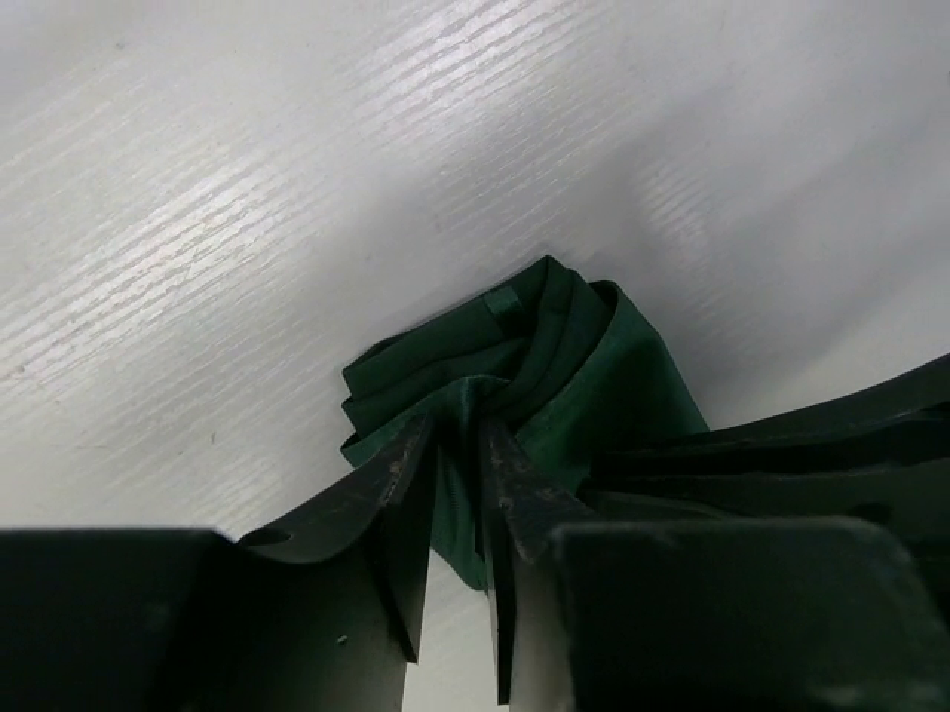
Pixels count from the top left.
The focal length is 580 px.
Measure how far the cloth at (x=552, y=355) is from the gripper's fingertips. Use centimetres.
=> approximately 3.2 centimeters
